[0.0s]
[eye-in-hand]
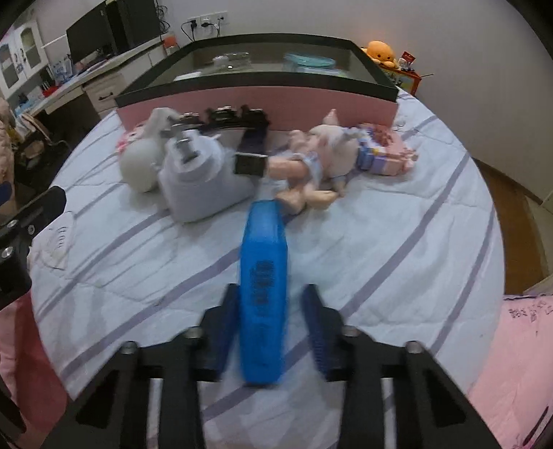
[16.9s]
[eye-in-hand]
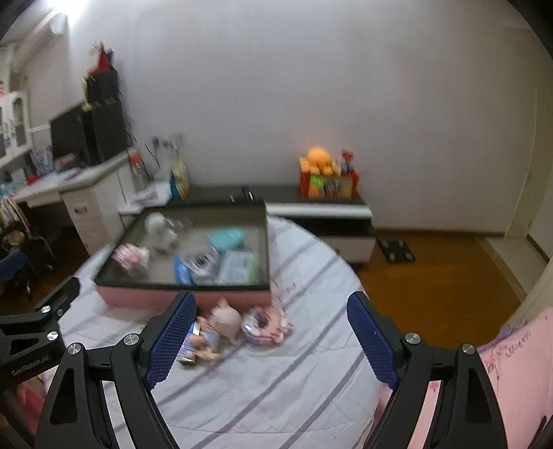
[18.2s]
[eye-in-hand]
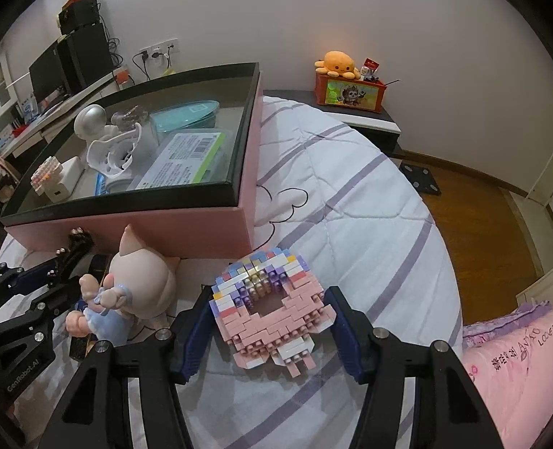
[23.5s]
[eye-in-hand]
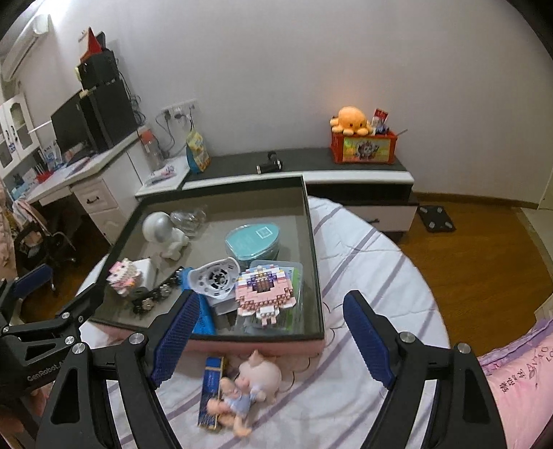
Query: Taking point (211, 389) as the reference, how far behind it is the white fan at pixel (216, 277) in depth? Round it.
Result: 0.07 m
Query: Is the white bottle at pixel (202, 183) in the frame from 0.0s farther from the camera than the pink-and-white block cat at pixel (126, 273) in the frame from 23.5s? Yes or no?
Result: no
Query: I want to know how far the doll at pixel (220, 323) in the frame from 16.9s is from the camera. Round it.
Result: 0.24 m
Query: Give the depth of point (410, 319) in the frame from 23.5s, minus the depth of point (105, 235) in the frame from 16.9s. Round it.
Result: -0.80 m
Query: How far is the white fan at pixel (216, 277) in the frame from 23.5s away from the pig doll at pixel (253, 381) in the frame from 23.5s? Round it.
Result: 0.12 m
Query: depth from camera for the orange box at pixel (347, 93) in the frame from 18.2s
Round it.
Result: 0.87 m
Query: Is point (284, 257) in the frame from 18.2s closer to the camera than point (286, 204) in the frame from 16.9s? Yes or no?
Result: yes
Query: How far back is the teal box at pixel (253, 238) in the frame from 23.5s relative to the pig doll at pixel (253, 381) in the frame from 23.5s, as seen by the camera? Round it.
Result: 0.12 m
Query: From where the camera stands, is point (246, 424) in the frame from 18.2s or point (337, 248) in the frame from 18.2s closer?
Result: point (246, 424) in the frame from 18.2s
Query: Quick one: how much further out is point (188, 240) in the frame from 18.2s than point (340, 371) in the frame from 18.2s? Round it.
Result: 0.02 m
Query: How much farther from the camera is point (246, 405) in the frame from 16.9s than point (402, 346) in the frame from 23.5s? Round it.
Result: 0.11 m
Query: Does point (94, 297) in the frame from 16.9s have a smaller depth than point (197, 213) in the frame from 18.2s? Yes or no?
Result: no
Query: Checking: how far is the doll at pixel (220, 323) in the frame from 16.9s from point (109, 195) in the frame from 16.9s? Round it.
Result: 1.19 m
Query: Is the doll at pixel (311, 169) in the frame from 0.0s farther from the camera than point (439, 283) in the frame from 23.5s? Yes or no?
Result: no
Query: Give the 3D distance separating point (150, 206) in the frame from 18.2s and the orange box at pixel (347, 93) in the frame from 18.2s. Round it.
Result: 1.06 m
